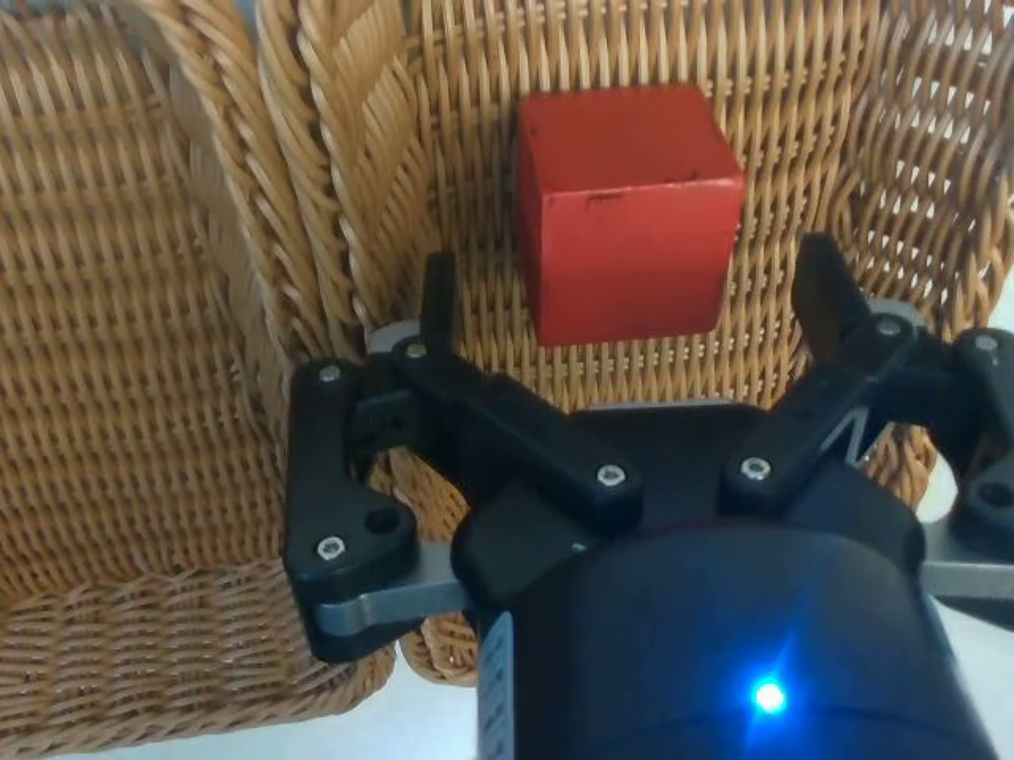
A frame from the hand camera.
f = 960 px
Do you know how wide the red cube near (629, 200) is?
Approximately 2.3 inches.

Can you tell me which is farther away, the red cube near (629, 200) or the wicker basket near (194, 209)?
The wicker basket.

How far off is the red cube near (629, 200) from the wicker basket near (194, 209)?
Approximately 5.1 inches.

